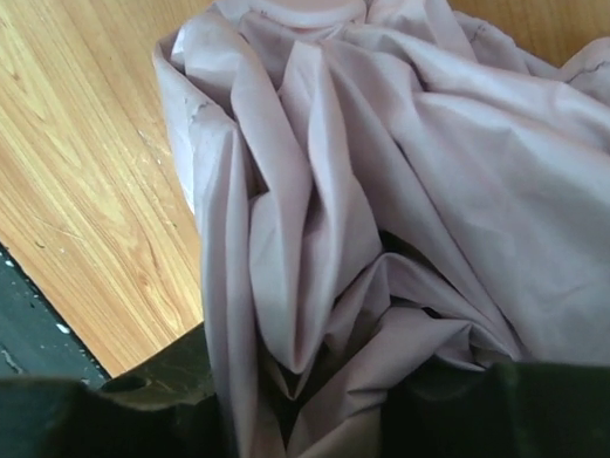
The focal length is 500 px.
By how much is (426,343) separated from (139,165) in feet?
0.398

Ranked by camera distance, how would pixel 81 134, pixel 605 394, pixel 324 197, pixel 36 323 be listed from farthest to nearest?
pixel 36 323, pixel 81 134, pixel 324 197, pixel 605 394

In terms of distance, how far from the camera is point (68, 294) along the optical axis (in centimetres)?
23.8

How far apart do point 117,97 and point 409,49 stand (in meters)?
0.103

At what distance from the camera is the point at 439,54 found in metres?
0.083

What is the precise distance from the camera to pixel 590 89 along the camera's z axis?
0.293ft

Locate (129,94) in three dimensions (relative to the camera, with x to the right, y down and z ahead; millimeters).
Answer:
(-53, -41, 151)

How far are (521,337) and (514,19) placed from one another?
0.063m

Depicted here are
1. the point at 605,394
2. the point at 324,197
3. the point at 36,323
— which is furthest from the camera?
the point at 36,323

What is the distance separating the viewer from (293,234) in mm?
72

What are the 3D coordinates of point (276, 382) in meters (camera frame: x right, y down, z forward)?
(-0.004, 0.023, 0.076)

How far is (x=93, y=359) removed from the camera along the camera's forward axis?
0.267 meters

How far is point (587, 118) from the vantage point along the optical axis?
0.079m

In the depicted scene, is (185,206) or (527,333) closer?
(527,333)

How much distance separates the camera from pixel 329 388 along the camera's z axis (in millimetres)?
77

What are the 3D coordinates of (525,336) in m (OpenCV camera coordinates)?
(0.037, 0.018, 0.083)

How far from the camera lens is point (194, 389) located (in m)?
0.070

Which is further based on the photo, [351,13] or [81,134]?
[81,134]

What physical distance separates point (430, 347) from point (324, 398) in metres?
0.021

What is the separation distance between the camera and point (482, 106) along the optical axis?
3.09 inches

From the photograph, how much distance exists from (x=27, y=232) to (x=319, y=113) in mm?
190

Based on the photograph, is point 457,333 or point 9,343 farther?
point 9,343

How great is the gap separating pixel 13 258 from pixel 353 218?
0.713ft
